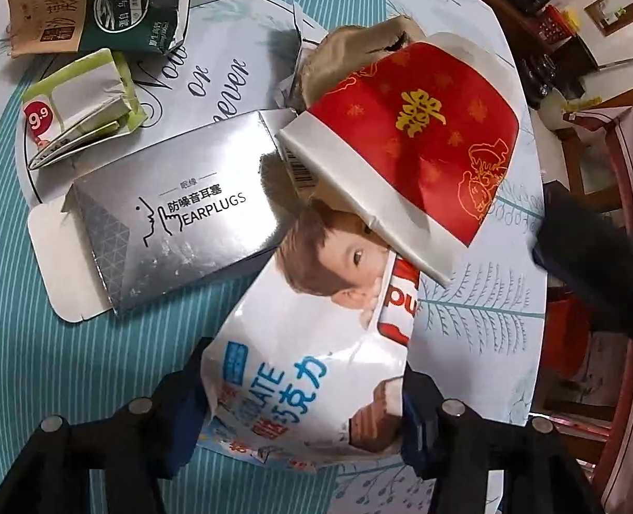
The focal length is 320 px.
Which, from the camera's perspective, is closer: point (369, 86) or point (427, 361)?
point (369, 86)

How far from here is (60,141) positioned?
4.13 inches

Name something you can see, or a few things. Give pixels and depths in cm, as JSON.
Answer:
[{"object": "red paper cup", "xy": [408, 141], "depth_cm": 9.5}, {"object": "green packet", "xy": [85, 104], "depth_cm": 11.7}, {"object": "white chocolate wrapper", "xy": [304, 369], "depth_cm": 7.9}, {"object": "crumpled brown bag", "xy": [346, 52], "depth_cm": 13.9}]

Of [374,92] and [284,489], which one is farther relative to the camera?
[284,489]

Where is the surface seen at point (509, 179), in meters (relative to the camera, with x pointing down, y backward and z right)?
(-0.063, -0.221, 0.157)

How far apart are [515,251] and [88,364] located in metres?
0.28

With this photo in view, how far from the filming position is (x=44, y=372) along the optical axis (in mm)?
101

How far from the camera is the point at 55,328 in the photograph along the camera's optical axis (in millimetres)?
107

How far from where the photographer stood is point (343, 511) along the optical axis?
0.14 meters

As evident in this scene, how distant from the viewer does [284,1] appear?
0.560ft

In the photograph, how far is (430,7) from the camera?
23.0 centimetres

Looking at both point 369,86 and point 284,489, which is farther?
point 284,489

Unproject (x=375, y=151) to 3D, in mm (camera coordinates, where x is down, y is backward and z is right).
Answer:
(-34, -98, 19)

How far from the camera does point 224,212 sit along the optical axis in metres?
0.12

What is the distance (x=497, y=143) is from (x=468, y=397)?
164 millimetres

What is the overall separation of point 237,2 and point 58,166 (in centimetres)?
15.2

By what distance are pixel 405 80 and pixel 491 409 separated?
21.7 cm

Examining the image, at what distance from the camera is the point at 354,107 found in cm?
10.1
